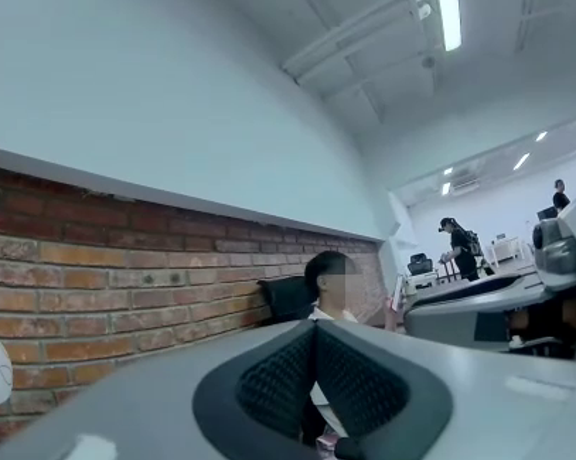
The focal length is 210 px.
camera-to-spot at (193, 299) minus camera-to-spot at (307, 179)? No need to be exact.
-0.6 m

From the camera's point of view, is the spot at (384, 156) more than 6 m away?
no

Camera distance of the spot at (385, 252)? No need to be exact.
2.6 m

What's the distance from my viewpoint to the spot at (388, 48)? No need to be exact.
1.6 m

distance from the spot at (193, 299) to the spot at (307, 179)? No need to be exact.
0.9 m

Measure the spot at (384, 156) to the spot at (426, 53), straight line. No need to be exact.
1.5 m

